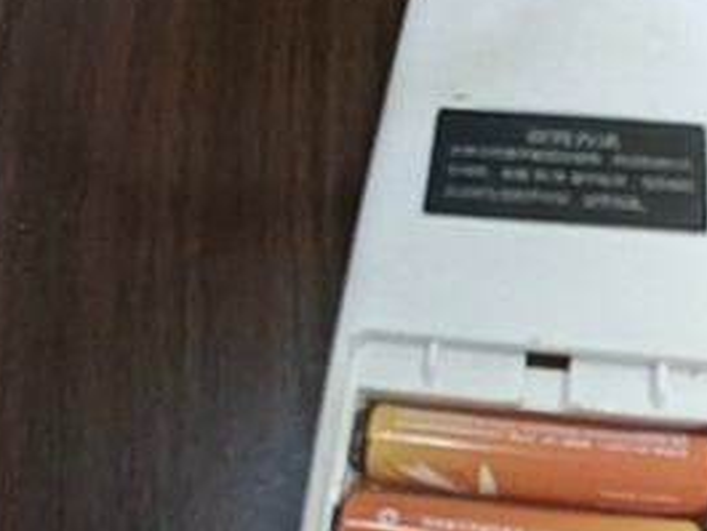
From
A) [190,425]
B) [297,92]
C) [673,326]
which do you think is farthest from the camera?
[297,92]

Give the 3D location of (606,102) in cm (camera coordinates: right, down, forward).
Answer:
(3.4, -2.2, 11.6)

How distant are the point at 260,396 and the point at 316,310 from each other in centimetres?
1.5

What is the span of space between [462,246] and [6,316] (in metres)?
0.077

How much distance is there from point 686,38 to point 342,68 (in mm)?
58

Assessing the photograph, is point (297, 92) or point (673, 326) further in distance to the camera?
point (297, 92)

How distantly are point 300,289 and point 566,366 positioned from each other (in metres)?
0.044

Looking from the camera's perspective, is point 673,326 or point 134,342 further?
point 134,342

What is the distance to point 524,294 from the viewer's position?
0.351 feet

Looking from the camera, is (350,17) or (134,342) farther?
(350,17)

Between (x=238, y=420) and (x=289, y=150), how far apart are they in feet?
0.145

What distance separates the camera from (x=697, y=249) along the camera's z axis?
0.105 m

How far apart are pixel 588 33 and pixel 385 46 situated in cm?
4.0

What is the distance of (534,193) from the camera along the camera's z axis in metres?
0.113

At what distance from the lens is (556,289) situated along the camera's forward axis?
107 mm

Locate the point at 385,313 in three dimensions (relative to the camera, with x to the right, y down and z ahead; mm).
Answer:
(4, 6, 110)

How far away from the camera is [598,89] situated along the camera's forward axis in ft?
0.386

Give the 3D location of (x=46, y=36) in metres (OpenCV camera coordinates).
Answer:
(-0.061, -0.044, 0.166)

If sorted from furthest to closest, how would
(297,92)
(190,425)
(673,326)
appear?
(297,92), (190,425), (673,326)

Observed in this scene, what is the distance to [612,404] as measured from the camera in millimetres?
101

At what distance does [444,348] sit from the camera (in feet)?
0.354

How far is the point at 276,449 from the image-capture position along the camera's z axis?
123mm

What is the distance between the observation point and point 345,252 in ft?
0.440
